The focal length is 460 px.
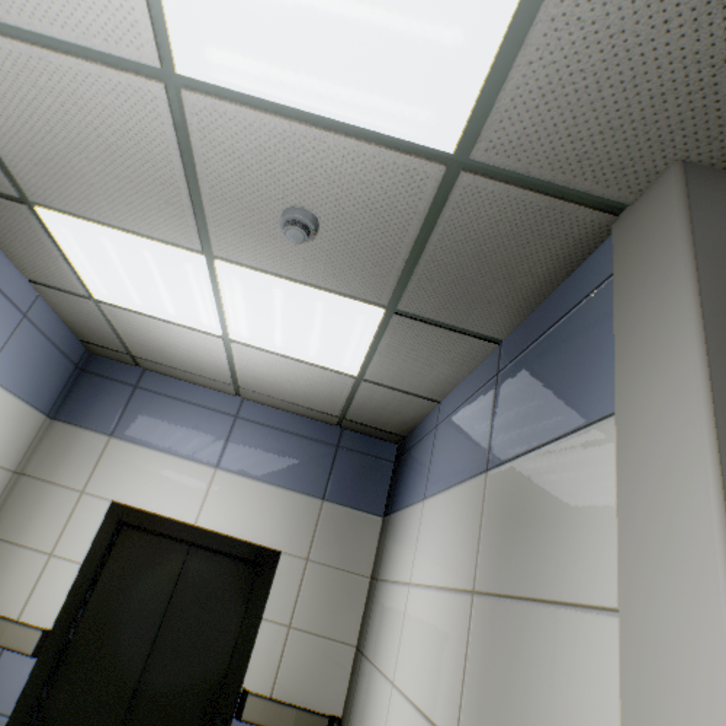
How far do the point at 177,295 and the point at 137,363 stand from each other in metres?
1.84

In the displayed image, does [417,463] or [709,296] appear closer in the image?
[709,296]

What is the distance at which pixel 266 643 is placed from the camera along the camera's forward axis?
3.75 m

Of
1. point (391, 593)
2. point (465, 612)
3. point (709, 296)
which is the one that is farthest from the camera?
point (391, 593)

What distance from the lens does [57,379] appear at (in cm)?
396

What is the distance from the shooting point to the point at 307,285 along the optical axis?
2.43 metres

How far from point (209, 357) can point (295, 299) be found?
4.78 feet

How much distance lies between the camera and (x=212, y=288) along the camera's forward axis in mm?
2693

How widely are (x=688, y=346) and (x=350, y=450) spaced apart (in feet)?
11.6

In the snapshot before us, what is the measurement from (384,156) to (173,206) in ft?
3.53

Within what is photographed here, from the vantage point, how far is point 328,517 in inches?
165

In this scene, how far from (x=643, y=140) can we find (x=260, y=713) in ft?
13.7

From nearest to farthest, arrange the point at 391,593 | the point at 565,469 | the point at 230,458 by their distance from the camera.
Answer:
1. the point at 565,469
2. the point at 391,593
3. the point at 230,458

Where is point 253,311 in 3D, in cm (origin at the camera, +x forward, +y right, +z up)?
(281, -68, 32)

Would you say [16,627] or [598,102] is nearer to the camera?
[598,102]

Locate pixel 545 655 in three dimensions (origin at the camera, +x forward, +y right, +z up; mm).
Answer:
(1398, 510, -821)

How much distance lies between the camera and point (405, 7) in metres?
1.14

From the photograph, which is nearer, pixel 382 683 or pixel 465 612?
pixel 465 612

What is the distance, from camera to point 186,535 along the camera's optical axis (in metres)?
3.90

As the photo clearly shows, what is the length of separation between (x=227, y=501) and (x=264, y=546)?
0.50 metres

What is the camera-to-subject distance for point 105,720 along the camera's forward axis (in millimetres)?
3475

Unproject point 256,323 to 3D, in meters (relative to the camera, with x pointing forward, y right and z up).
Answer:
(2.94, -0.69, 0.26)

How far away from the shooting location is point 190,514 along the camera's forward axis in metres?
4.00
